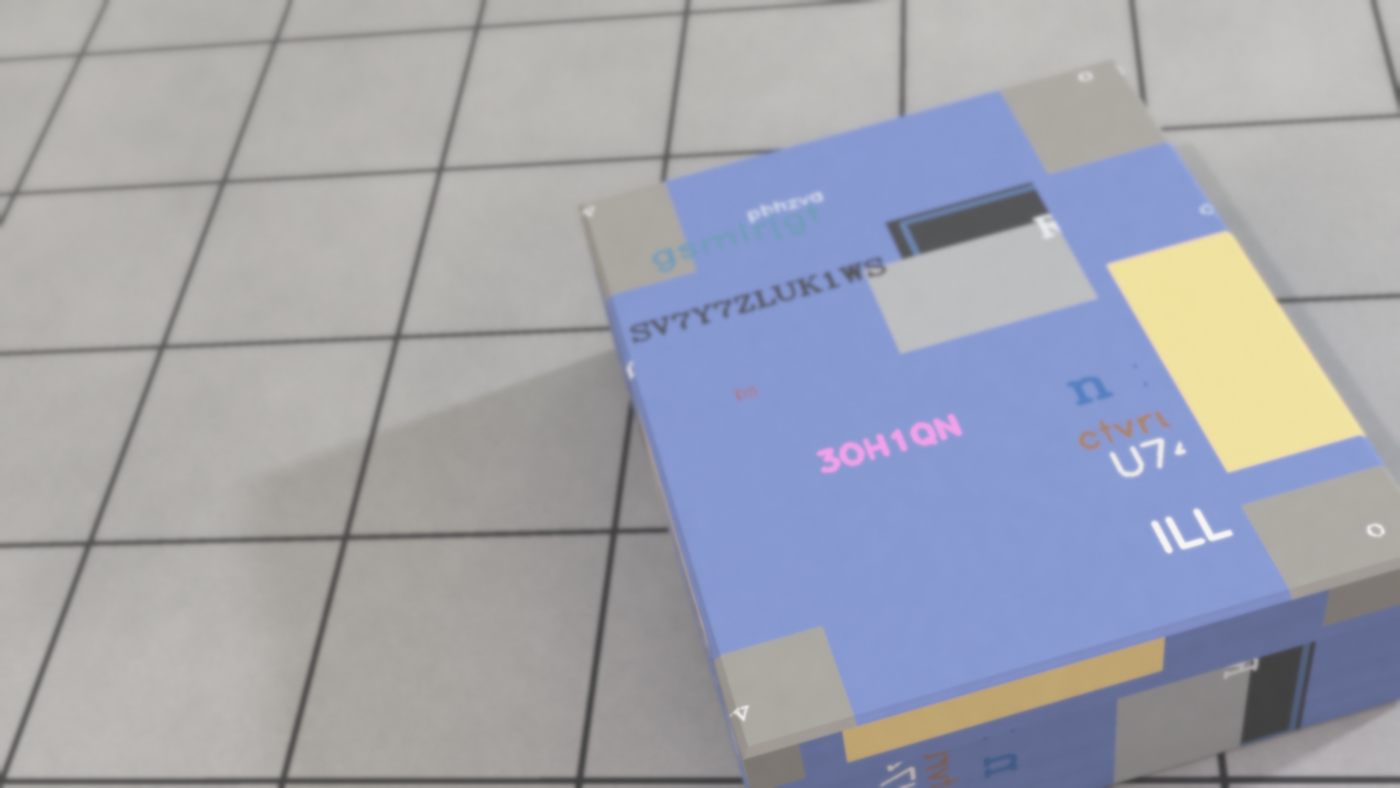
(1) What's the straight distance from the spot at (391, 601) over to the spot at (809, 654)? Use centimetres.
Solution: 7.0 cm
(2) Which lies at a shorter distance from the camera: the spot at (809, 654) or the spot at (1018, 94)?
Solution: the spot at (809, 654)
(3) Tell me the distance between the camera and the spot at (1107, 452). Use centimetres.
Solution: 20.0 cm
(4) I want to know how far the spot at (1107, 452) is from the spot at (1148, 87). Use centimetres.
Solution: 10.0 cm
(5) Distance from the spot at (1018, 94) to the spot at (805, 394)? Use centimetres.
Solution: 5.7 cm
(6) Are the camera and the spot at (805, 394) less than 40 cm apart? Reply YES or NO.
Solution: YES
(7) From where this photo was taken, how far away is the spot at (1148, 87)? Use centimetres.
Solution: 28.1 cm
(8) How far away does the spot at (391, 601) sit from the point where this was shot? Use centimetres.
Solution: 23.7 cm
